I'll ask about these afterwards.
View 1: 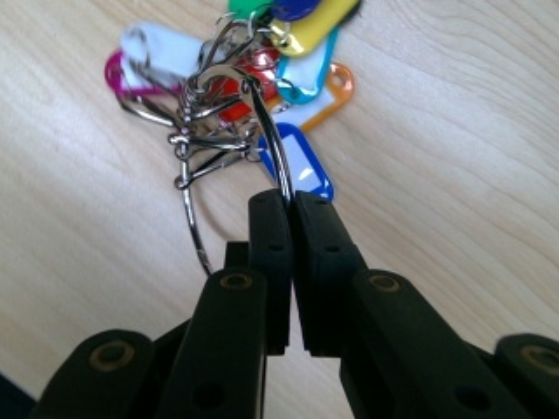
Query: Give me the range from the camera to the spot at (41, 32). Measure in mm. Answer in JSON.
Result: {"answer_mm": 168}
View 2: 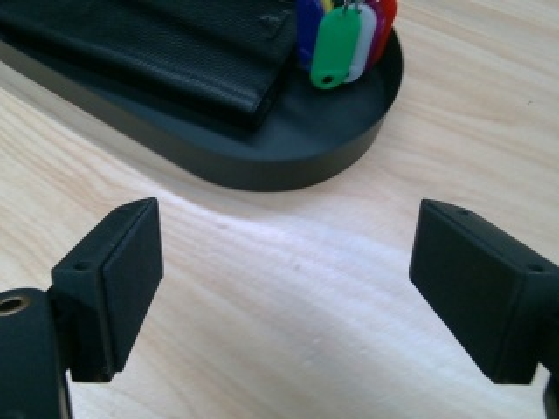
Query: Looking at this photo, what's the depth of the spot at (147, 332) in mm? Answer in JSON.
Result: {"answer_mm": 165}
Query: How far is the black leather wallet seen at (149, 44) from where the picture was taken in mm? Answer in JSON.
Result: {"answer_mm": 220}
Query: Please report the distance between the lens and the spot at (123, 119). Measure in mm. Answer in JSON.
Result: {"answer_mm": 196}
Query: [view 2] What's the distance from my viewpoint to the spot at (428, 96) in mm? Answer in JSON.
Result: {"answer_mm": 243}
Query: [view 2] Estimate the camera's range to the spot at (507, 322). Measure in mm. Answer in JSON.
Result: {"answer_mm": 74}
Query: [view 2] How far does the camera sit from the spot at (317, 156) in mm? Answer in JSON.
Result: {"answer_mm": 181}
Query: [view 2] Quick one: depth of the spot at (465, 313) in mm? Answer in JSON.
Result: {"answer_mm": 85}
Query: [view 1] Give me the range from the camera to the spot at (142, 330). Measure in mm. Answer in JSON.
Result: {"answer_mm": 195}
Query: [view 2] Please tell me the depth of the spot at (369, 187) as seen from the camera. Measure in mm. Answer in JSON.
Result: {"answer_mm": 210}
